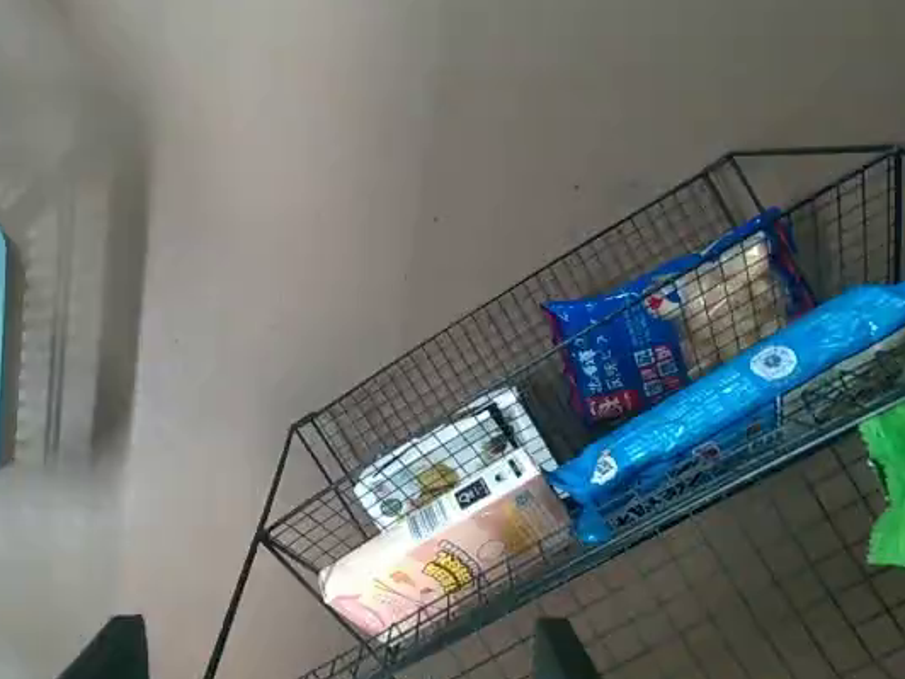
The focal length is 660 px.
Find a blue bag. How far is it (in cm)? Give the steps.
Pixel: (717, 410)
Edge pixels: (723, 364), (766, 427)
Size in pixels = sqrt((766 - 723)**2 + (427 - 364)**2) = 76 px
True size ~ 4.2 cm
Depth = focal length * true size / size in pixels = 660 * 4.2 / 76 = 36.5 cm
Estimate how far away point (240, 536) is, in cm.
64.0
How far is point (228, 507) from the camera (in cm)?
63.8
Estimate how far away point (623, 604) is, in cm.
58.7
